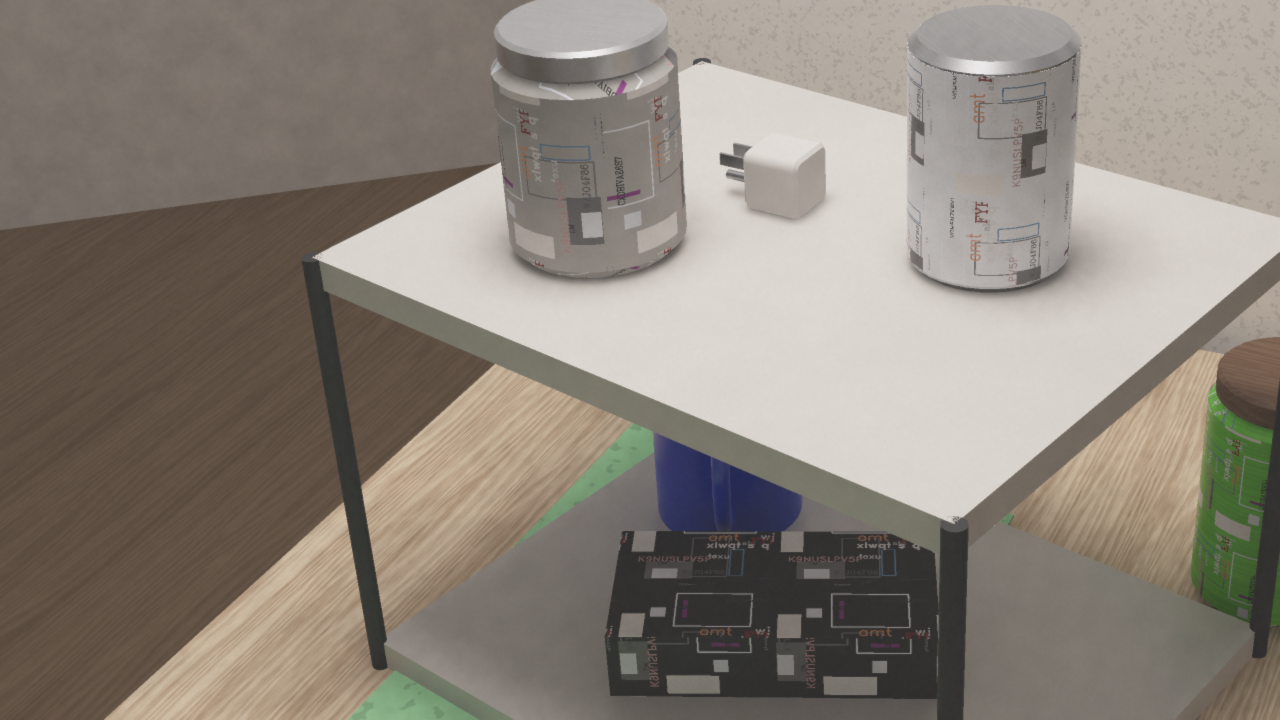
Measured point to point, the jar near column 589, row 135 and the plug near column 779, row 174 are 114 mm apart.
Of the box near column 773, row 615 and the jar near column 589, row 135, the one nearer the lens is the jar.
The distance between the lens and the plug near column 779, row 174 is 925 mm.
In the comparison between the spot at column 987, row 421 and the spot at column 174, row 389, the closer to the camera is the spot at column 987, row 421.
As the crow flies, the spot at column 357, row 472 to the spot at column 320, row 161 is 2700 mm.
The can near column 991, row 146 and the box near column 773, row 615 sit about 288 mm from each other.
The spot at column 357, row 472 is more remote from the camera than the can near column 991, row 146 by 176 mm.
